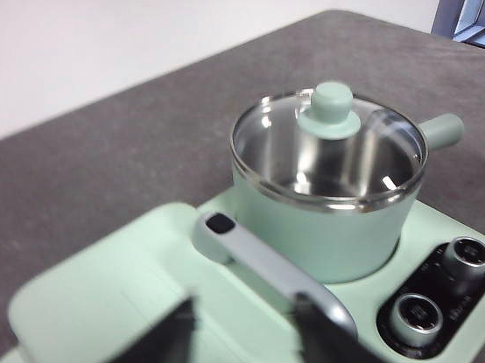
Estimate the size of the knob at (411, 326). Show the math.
True span ~ 3.8 cm
Edge pixels: (403, 343), (426, 297)
Apparent span = sqrt((426 - 403)**2 + (343 - 297)**2) = 51 px
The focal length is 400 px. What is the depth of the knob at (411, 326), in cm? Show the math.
Distance from the camera = focal length * true span / apparent span = 400 * 3.8 / 51 = 29.8 cm
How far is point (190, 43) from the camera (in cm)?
76.3
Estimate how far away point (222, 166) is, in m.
0.55
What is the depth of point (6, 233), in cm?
46.0
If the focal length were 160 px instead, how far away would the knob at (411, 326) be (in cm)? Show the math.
Distance from the camera = focal length * true span / apparent span = 160 * 3.8 / 51 = 11.9 cm
